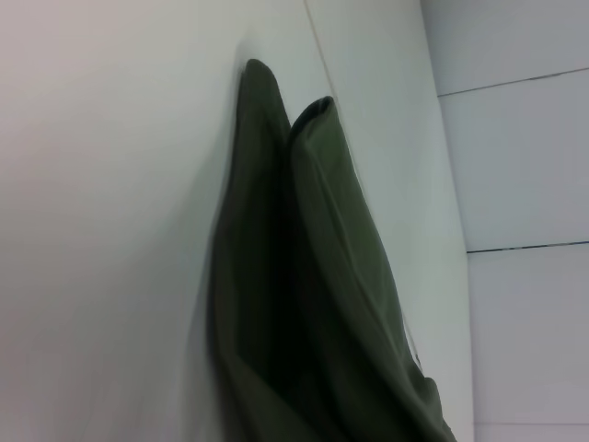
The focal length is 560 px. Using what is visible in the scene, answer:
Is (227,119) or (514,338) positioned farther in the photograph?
(514,338)

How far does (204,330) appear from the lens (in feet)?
0.60

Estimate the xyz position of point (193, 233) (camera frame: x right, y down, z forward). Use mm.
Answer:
(-31, 3, 184)

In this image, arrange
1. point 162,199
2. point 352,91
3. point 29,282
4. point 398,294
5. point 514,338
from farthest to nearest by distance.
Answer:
1. point 514,338
2. point 398,294
3. point 352,91
4. point 162,199
5. point 29,282

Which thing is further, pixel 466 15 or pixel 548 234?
pixel 548 234

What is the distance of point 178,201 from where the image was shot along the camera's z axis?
0.18 metres

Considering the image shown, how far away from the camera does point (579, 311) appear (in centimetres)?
103.5

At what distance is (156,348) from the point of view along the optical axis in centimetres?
16.0

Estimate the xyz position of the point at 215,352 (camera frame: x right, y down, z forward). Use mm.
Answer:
(-24, 43, 190)

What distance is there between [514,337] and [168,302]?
100.9 cm

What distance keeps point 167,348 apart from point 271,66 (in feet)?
0.50

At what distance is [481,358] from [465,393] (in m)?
0.18

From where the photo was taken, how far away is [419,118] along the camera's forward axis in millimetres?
723

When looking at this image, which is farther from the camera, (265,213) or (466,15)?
(466,15)

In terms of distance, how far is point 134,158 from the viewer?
159mm

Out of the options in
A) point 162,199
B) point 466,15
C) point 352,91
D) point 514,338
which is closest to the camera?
point 162,199

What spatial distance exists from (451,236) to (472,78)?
0.868 feet

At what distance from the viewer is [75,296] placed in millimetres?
132

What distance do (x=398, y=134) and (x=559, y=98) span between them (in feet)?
1.68

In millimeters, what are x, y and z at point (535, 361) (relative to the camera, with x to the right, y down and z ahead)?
(437, 242, 1002)

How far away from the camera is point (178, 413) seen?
0.17 metres

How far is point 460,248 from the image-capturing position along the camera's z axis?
109.0cm
